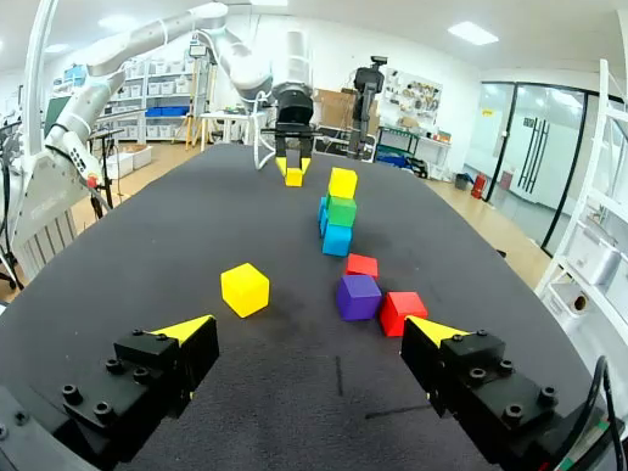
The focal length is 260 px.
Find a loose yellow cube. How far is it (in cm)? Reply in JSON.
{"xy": [245, 289], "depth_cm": 19.5}
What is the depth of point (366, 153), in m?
3.759
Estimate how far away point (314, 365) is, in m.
0.175
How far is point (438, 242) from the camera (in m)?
0.400
